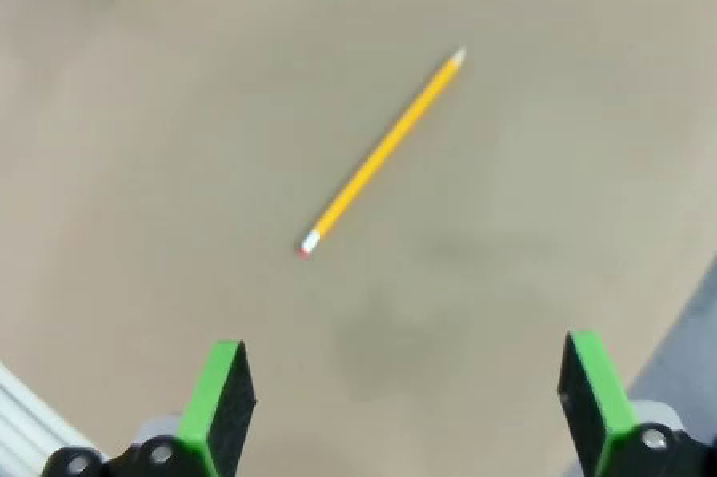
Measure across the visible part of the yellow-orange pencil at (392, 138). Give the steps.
Actual size ≈ 15.5 cm
Endpoints: (300, 252), (465, 49)
Apparent size = sqrt((465 - 300)^2 + (252 - 49)^2) = 262 px
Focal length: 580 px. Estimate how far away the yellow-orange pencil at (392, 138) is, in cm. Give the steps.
Depth = focal length * actual size / apparent size = 580 * 15.5 / 262 = 34.3 cm
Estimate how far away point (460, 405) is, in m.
0.377
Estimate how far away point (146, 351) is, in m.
0.332
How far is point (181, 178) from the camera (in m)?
0.322
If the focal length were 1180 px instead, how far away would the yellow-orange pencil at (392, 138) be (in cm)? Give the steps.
Depth = focal length * actual size / apparent size = 1180 * 15.5 / 262 = 69.8 cm
